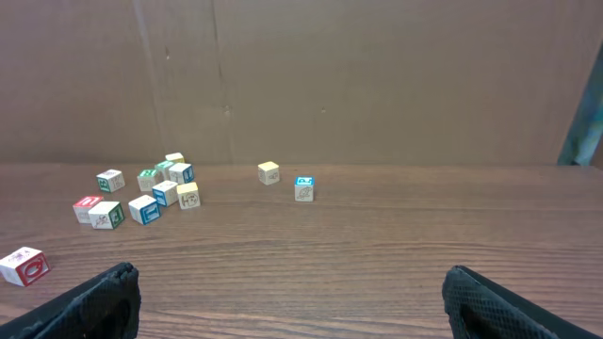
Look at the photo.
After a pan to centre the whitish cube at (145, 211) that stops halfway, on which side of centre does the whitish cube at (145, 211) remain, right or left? left
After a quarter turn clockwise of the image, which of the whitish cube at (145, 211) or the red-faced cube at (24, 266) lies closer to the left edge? the red-faced cube
